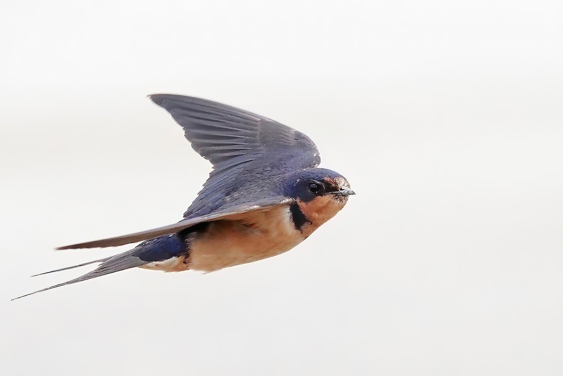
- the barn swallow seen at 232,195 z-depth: 22.3 in
